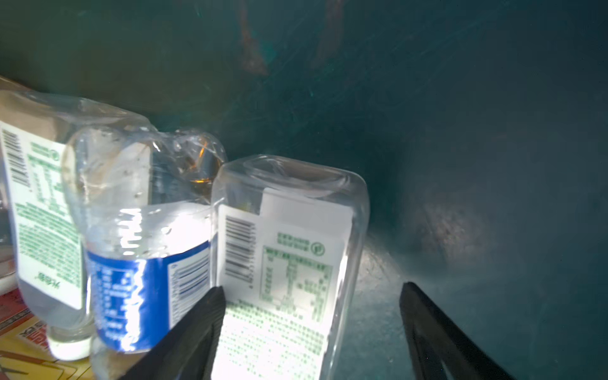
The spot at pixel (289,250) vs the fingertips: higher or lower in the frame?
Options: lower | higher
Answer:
higher
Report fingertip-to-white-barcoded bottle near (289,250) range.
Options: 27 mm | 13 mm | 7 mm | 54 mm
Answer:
27 mm
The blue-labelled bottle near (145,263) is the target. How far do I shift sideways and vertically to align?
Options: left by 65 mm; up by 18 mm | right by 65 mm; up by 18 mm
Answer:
left by 65 mm; up by 18 mm
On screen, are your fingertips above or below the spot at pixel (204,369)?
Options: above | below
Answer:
above
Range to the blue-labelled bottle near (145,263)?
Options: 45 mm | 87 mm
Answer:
87 mm
